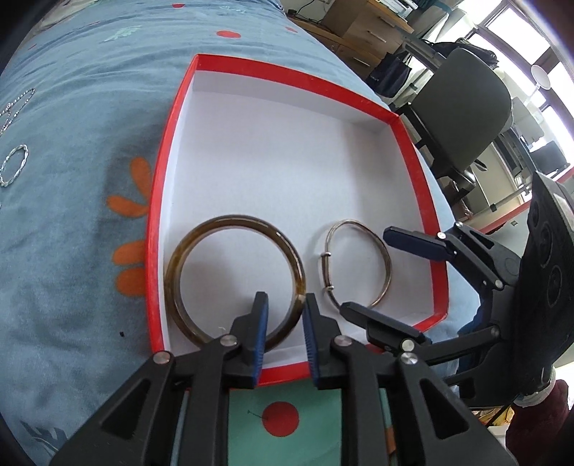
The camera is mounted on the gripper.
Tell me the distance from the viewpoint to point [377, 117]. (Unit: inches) 7.5
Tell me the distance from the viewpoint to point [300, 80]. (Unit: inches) 6.0
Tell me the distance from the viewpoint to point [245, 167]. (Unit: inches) 5.7
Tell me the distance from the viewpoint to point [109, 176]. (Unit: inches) 4.0
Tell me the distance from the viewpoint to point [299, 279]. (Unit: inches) 4.4
